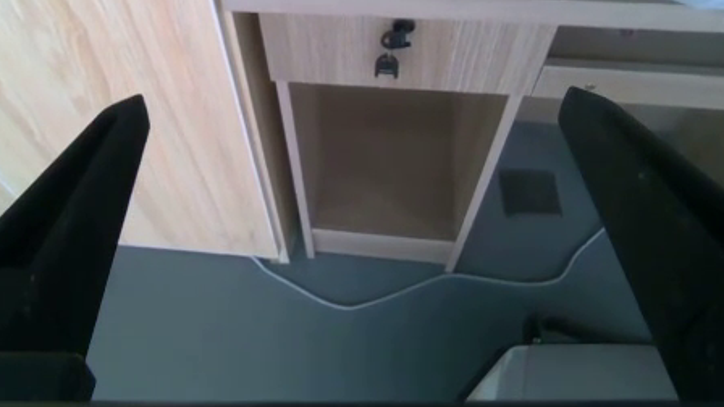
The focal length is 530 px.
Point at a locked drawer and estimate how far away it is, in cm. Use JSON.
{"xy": [425, 55], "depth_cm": 56.5}
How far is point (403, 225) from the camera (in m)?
0.98
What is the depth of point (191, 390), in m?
0.93
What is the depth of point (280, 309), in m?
1.02
